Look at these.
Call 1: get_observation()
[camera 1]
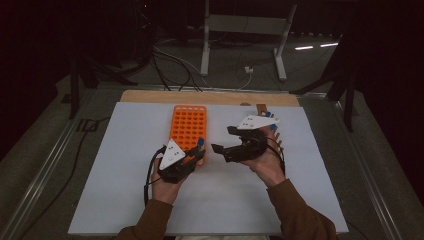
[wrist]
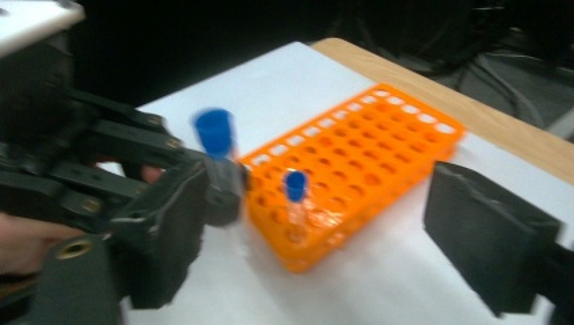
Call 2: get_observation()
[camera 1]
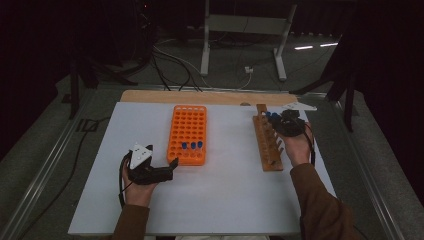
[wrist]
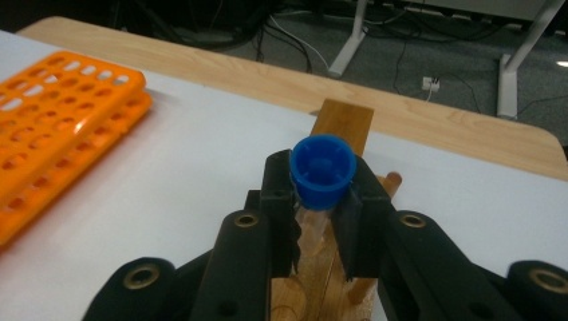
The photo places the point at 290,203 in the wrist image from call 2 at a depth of 3 inches.
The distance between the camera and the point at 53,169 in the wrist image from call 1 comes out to 5 inches.
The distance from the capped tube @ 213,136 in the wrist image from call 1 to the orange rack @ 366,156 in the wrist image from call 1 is 9 inches.
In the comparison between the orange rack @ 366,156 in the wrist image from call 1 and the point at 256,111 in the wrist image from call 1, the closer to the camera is the orange rack @ 366,156 in the wrist image from call 1.
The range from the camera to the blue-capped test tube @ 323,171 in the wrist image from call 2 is 3 inches.
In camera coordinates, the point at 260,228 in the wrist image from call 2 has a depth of 3 inches.
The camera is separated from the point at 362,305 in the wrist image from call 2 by 7 inches.
